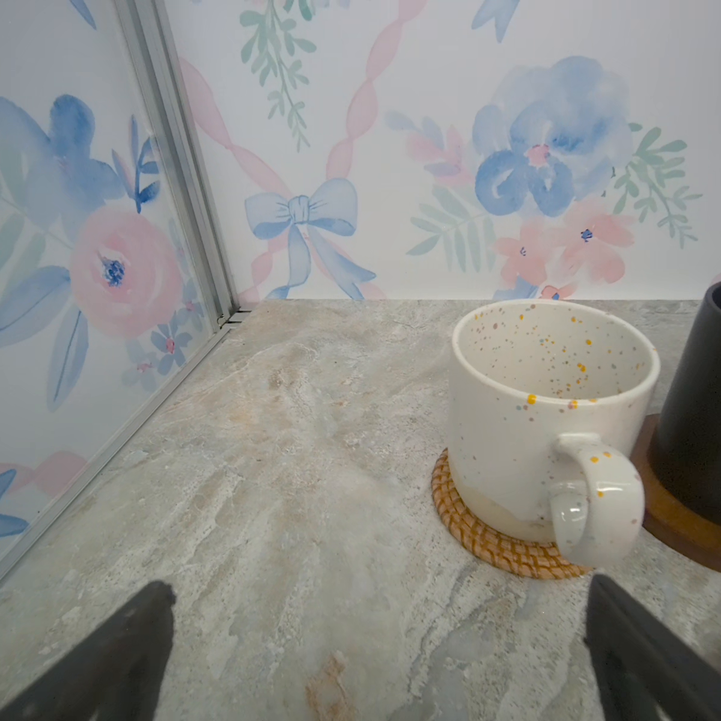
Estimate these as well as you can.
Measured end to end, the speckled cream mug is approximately twelve centimetres.
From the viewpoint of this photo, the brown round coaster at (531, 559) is twenty-one centimetres away.
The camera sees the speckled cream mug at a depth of twenty-three centimetres.
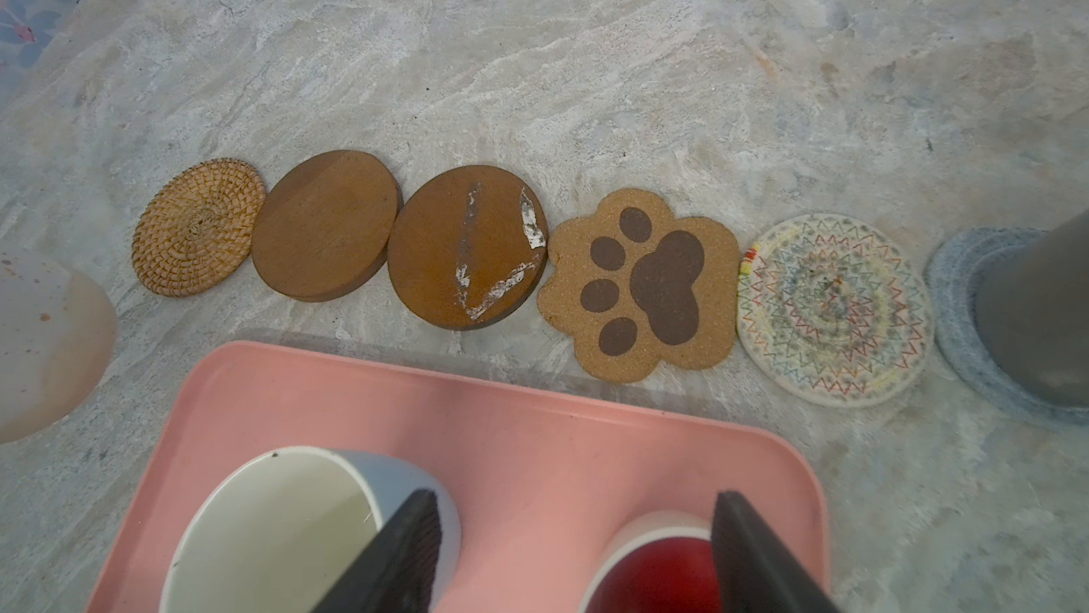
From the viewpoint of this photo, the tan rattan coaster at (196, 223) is thirty-five centimetres away.
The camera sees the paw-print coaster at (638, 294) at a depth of twenty-nine centimetres.
